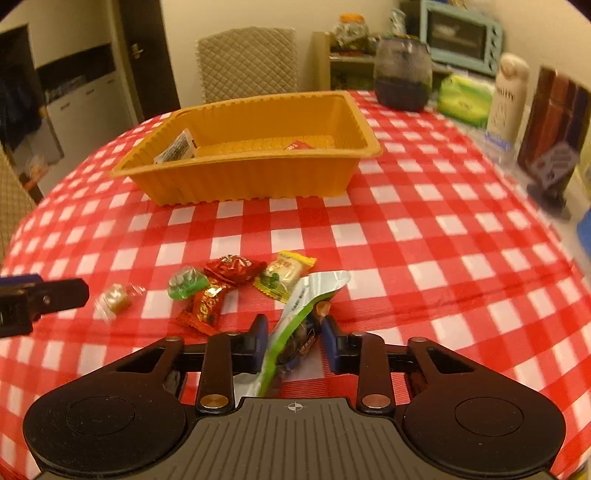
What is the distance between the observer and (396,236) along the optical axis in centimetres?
23.9

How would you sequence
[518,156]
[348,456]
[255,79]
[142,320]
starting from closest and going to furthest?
[348,456] → [142,320] → [518,156] → [255,79]

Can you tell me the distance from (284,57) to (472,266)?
1.157 m

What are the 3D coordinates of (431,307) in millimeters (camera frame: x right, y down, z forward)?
(102, 39, 186)

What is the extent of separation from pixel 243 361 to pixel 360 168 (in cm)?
29.1

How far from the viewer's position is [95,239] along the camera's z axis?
266 mm

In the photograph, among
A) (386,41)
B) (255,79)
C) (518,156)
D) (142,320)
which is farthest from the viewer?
(255,79)

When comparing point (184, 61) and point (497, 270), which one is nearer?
point (497, 270)

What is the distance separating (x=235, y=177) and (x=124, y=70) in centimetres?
322.9

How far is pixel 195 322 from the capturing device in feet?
0.596

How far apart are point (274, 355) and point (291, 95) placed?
36.7 cm

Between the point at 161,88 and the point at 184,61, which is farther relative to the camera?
the point at 161,88

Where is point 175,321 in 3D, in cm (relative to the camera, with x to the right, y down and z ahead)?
(-9.1, 5.0, 19.1)

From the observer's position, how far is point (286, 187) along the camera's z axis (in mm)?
270

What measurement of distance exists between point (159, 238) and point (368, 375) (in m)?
0.251

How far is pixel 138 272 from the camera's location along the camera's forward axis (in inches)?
8.96

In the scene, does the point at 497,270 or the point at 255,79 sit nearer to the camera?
the point at 497,270

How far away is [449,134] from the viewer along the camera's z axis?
396 millimetres

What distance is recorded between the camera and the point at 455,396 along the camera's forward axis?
0.053 metres

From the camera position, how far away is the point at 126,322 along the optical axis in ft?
0.623

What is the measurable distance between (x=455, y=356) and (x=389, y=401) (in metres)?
0.032

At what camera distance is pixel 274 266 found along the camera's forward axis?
0.681 ft

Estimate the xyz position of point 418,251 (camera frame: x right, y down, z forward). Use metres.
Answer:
(0.108, -0.003, 0.225)
